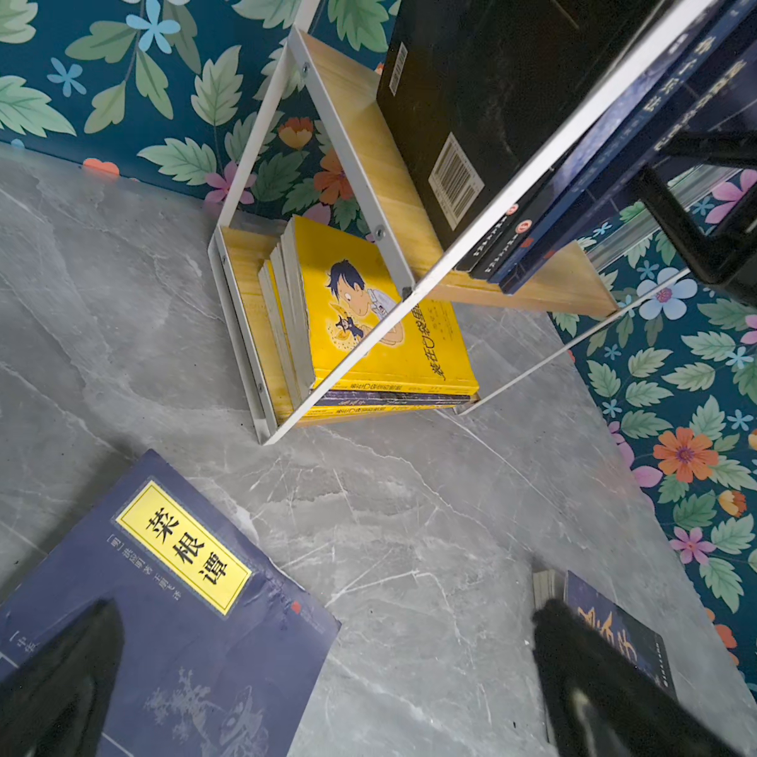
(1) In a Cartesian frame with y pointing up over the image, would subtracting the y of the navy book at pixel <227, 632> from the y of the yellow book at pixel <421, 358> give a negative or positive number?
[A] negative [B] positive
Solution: B
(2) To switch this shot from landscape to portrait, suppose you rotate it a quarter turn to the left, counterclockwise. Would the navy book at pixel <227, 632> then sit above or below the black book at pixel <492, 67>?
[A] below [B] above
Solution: A
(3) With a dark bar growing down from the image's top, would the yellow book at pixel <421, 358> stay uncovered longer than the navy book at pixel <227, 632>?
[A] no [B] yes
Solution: A
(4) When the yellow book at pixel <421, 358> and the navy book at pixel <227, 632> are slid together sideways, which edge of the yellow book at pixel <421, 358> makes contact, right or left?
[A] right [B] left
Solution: B
